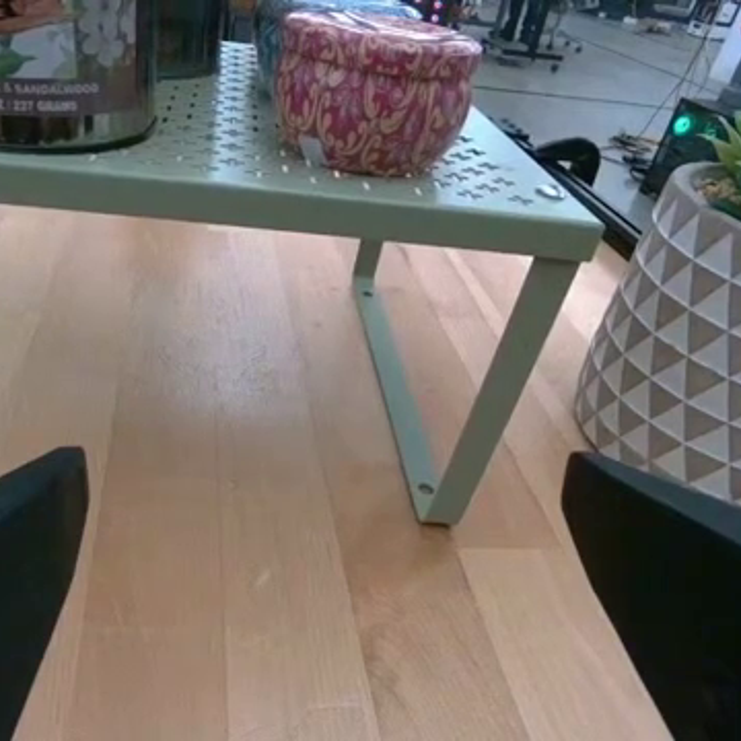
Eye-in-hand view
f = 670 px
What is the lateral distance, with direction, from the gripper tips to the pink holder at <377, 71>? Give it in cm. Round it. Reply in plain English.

Measured left/right from the fingertips, the pink holder at <377, 71> sits 2 cm to the right.

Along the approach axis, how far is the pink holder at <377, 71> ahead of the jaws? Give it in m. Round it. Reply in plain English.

The forward distance from the fingertips along the approach axis to the pink holder at <377, 71> is 0.11 m.

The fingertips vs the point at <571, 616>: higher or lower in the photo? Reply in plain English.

In the photo, the fingertips appear higher than the point at <571, 616>.

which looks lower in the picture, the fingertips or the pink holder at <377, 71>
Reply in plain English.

The fingertips are lower in the picture.

